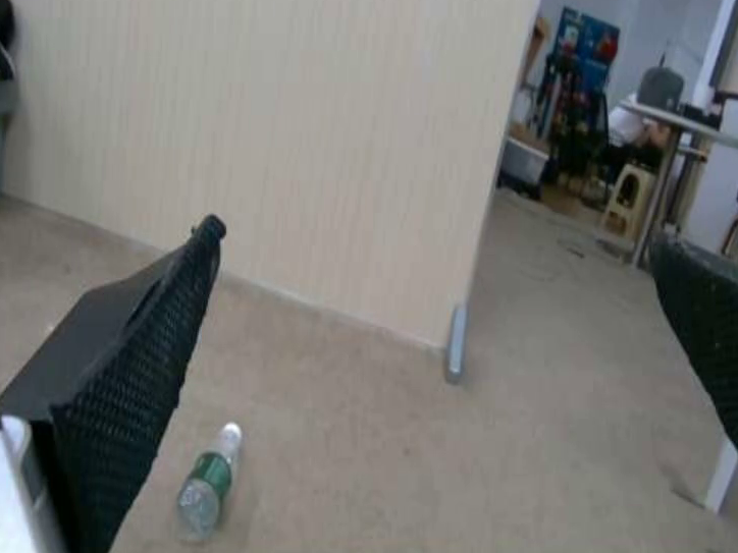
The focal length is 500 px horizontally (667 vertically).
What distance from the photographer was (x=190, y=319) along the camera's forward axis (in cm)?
10.7

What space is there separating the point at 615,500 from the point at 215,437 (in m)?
0.78

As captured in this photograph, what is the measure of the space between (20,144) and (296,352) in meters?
0.83

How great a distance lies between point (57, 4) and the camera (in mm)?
1218

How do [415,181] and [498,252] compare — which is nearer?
[415,181]

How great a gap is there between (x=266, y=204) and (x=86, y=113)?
1.556 ft

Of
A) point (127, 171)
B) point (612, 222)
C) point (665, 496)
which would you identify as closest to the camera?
point (665, 496)

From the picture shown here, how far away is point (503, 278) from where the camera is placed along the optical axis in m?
2.02

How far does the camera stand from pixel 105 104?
49.60 inches

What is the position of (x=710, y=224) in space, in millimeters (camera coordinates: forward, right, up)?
(3732, 2686, 303)

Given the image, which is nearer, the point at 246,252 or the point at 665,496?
the point at 665,496

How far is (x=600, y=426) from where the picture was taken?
1.24 m

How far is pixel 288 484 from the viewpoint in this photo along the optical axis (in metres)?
0.80

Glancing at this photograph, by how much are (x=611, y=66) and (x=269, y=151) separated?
5.97 meters

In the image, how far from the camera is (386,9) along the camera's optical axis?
1162mm

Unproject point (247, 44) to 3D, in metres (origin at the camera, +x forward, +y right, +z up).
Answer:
(1.203, -0.290, 0.417)

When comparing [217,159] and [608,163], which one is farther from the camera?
[608,163]

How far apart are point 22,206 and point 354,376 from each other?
0.93m

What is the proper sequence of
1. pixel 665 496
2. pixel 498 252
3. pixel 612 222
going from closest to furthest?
pixel 665 496, pixel 498 252, pixel 612 222

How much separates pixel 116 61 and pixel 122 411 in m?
1.35

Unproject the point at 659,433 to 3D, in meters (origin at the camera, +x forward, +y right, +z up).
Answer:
(1.301, 0.781, -0.318)

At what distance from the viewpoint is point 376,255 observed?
1285mm

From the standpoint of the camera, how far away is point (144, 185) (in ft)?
4.25
